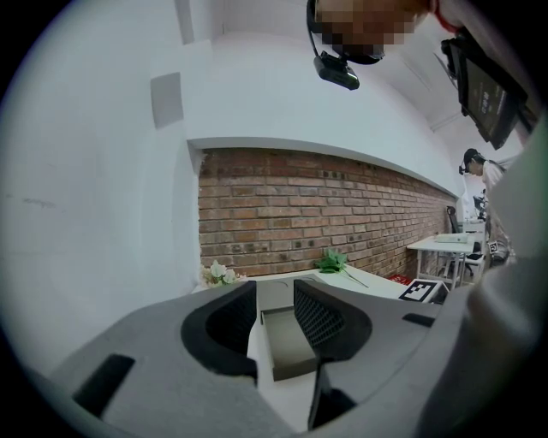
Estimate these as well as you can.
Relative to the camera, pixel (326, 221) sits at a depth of 73 cm.
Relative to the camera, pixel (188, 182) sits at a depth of 53 cm.
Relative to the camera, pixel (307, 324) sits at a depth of 8 cm.
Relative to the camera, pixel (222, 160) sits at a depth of 65 cm.
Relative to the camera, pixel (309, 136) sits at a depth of 58 cm.
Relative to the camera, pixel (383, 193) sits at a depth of 87 cm.
